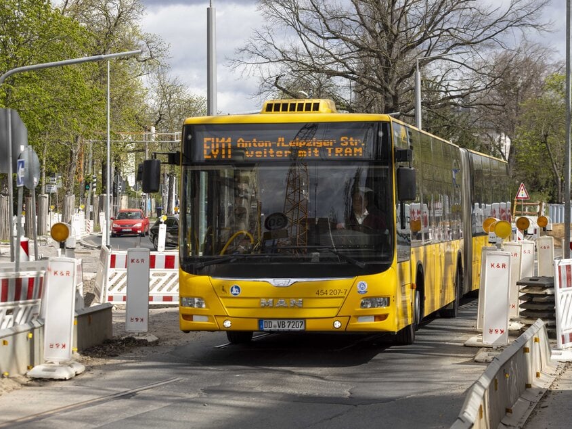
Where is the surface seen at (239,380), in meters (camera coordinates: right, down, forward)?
(-0.48, 1.72, 10.89)

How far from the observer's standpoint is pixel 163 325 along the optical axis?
56.7 ft

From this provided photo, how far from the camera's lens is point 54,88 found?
43024 mm

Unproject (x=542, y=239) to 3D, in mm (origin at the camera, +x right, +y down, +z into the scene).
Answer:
(5535, 548, 22654)

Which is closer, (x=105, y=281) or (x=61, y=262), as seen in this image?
(x=61, y=262)

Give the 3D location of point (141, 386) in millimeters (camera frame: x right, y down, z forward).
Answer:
(-1438, 1703, 10459)

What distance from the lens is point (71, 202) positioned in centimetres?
5833

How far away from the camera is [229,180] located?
1268cm

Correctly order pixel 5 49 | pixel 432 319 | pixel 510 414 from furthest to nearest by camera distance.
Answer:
pixel 5 49 > pixel 432 319 > pixel 510 414

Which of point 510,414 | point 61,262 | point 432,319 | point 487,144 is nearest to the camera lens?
point 510,414

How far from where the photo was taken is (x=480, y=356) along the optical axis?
12433mm

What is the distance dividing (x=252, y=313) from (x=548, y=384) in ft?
11.5

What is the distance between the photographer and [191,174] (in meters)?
12.8

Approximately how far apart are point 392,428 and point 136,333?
7.11 meters

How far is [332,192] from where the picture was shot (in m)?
12.5

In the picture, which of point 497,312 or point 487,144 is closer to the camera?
point 497,312

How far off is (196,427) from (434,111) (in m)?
37.7

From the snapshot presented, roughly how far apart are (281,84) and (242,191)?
106 ft

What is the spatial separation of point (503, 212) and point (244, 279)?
16463 millimetres

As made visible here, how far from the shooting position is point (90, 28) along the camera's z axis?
61.3 m

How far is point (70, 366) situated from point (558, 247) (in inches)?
1997

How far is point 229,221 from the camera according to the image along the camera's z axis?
41.0ft
